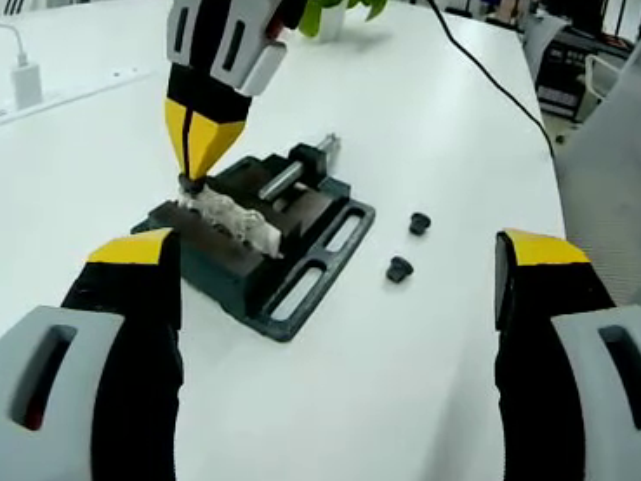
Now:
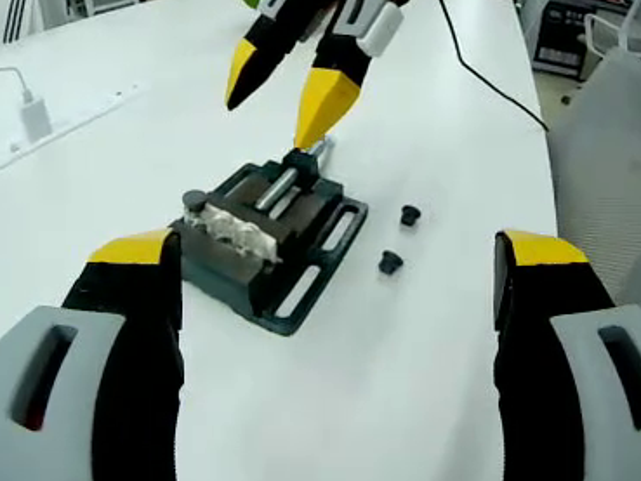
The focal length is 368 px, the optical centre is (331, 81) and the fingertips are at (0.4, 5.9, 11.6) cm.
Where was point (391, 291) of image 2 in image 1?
[397, 298]
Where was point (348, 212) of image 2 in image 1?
[354, 215]
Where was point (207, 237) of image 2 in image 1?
[202, 222]
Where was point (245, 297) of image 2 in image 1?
[240, 292]
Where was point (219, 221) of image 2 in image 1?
[217, 205]
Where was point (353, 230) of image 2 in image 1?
[359, 233]
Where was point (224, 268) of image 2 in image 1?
[219, 258]
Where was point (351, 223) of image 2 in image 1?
[357, 226]
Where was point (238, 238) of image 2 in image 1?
[237, 227]
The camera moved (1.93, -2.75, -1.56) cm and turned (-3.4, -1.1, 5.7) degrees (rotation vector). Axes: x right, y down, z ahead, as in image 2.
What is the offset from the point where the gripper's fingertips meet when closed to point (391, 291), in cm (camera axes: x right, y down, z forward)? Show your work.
Same point in image 1: (397, 298)
Lens distortion: too large to triangulate
Depth ≈ 24.1 cm
Right of the camera ≈ 4.5 cm
Down from the camera ≈ 15.7 cm
Offset = (right, down, depth) - fingertips = (4.5, 15.7, 24.1) - (0.4, 5.9, 11.6) = (4.1, 9.8, 12.5) cm
Between the fingers? no
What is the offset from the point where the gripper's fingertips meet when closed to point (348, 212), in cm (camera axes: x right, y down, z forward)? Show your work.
Same point in image 1: (354, 215)
Lens distortion: small
Without the rotation = (354, 215) rotated by (3.4, 1.1, -5.7) degrees = (372, 188)
Parallax in x = 372 - 348 = 24 px
Pixels from centre = 372 - 331 = 41 px
Depth = (focal length × move right - pixels from centre × move ahead) / parallax = (368 × 1.93 - 41 × (-1.56)) / 24 = (710.24 - (-63.96)) / 24 = 774.2 / 24 = 32.3 cm
Right of the camera ≈ 1.5 cm
Down from the camera ≈ 12.0 cm
Offset = (right, down, depth) - fingertips = (1.5, 12.0, 32.3) - (0.4, 5.9, 11.6) = (1.1, 6.1, 20.7) cm
Between the fingers? no
